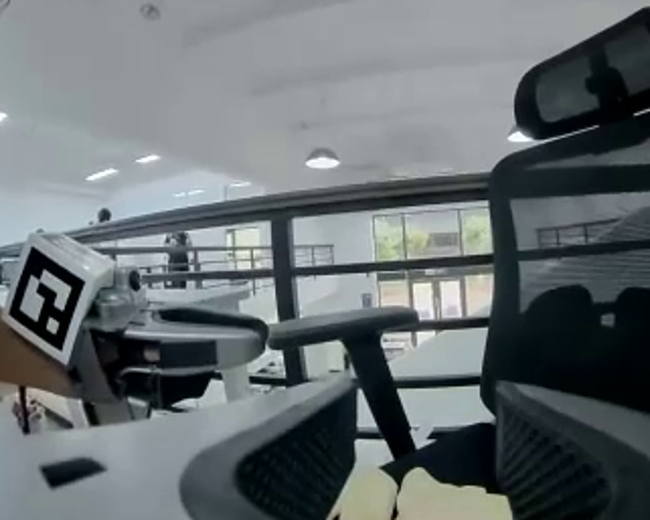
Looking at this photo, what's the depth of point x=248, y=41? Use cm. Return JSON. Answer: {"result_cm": 367}
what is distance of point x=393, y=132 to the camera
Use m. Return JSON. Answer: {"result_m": 6.09}
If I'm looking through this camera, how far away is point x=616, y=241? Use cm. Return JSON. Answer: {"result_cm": 31}
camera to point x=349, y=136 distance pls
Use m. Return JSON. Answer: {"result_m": 6.41}
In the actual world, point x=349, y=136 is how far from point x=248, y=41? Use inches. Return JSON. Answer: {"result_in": 126}
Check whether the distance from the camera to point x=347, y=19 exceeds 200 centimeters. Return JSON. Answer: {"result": true}
